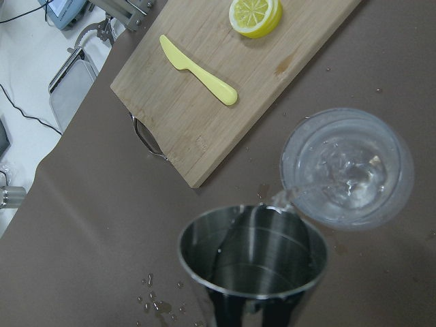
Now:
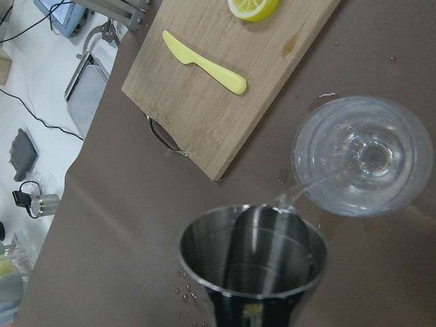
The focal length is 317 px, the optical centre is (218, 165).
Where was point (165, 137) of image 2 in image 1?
[148, 139]
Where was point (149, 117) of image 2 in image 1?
[135, 117]
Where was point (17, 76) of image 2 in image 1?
[1, 61]
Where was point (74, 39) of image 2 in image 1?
[67, 32]
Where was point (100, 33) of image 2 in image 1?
[95, 30]
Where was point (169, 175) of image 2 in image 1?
[147, 178]
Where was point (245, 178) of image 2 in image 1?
[224, 189]
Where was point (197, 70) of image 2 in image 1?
[190, 77]
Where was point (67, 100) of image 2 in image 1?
[51, 92]
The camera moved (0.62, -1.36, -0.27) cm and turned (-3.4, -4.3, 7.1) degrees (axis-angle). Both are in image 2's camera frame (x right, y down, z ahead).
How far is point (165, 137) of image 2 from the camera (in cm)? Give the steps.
In image 1: (148, 139)
Lens distortion: small
With the camera's turn undone = (148, 139) rotated by (3.4, 4.3, -7.1) degrees = (168, 128)
Parallax in y = 128 - 137 = -9 px, too small to triangulate
Depth by eye ≈ 50.1 cm
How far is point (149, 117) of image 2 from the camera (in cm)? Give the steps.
In image 1: (135, 117)
Lens distortion: small
With the camera's turn undone = (135, 117) rotated by (3.4, 4.3, -7.1) degrees = (153, 108)
Parallax in y = 108 - 117 = -9 px, too small to triangulate
Depth by eye ≈ 51.1 cm
